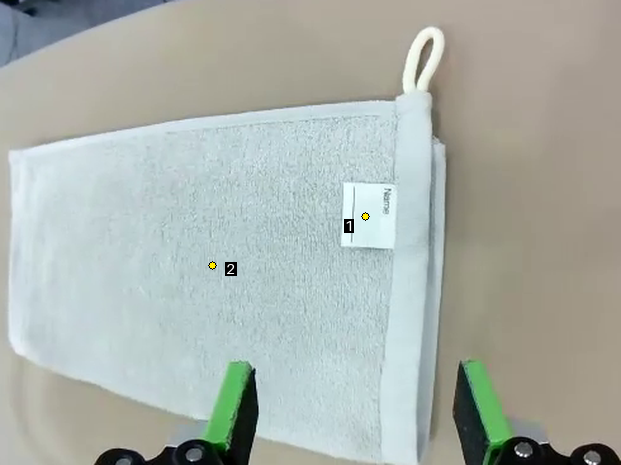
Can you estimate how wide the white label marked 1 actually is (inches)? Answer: Around 1.1 inches.
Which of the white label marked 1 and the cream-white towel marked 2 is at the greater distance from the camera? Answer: The cream-white towel.
